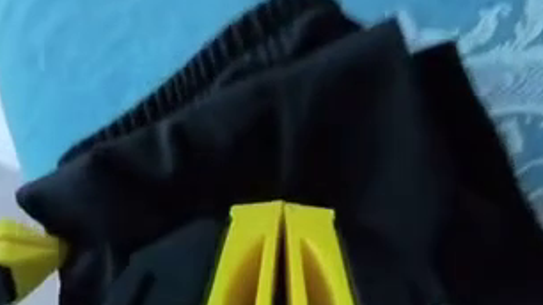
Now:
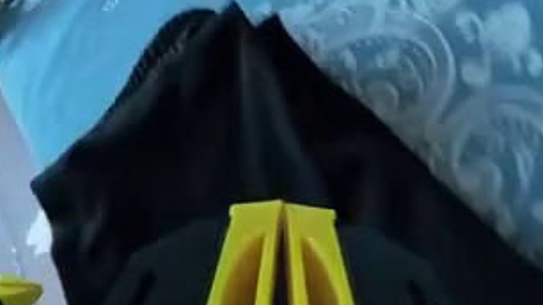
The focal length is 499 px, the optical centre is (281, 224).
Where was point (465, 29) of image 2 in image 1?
out of view
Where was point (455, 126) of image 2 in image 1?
out of view
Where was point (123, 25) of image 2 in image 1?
out of view
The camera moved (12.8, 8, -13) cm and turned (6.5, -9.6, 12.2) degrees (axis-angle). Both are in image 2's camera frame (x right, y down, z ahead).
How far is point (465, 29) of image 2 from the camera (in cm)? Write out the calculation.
Match in image 1: out of view, so can't triangulate
Depth ≈ 35.5 cm
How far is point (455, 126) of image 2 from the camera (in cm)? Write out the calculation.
Match in image 1: out of view, so can't triangulate
Depth ≈ 34.7 cm
